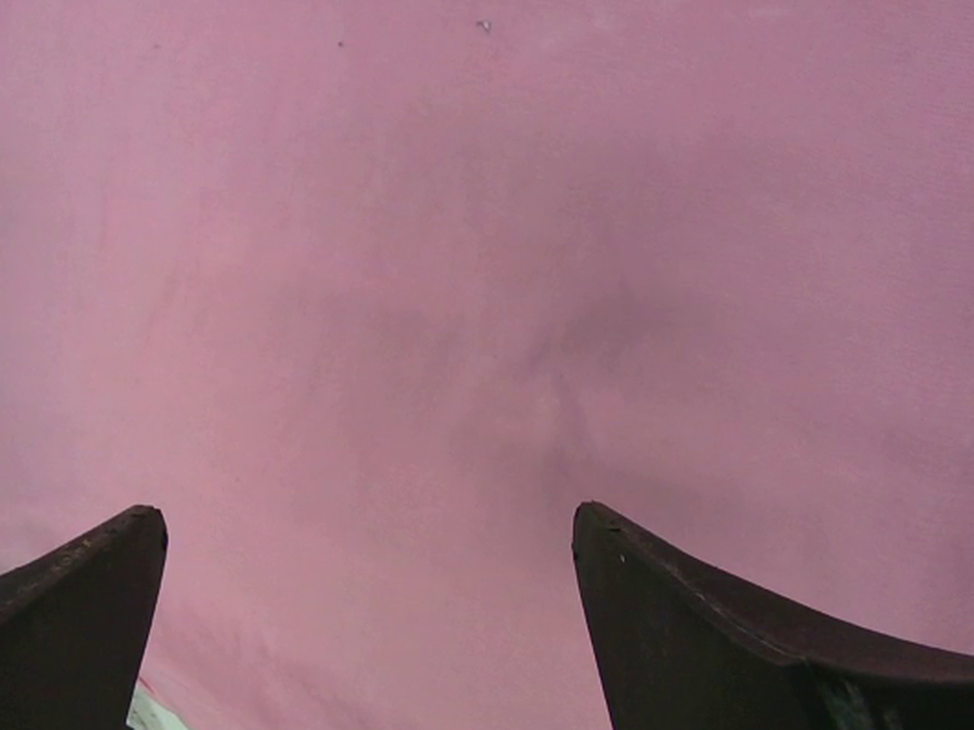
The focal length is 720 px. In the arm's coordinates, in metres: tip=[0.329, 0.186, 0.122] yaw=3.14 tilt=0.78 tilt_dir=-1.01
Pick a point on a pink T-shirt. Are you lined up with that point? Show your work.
Pink T-shirt: pixel (363, 279)
Spot straight below the gripper: (523, 417)
Gap right in the image ≈ -0.059 m
Gap up in the image ≈ 0.045 m
Image right, in the arm's axes = (cos(yaw), sin(yaw)) = (cos(3.14), sin(3.14)) = (-1.000, 0.002)
Image up, in the arm's axes = (-sin(yaw), cos(yaw)) = (-0.002, -1.000)
Move = gap right * image right + gap up * image up = -0.059 * (-1.000, 0.002) + 0.045 * (-0.002, -1.000) = (0.059, -0.045) m
Target = tip + move = (0.329, 0.186) + (0.059, -0.045) = (0.388, 0.141) m
Distance to move = sqrt(0.059^2 + (-0.045)^2) = 0.074 m
Lined up (within 0.02 m)? 0.074 >= 0.02, so no
